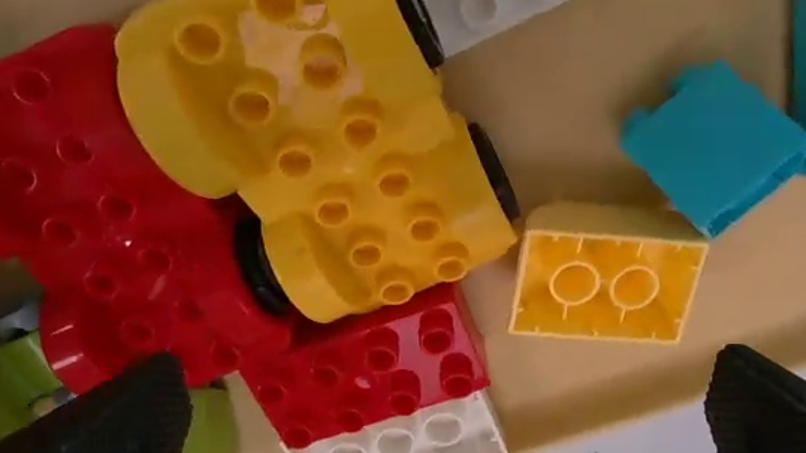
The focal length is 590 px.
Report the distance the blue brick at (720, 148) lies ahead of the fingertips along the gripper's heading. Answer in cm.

5.8 centimeters

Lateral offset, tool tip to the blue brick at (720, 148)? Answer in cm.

right by 6.5 centimeters

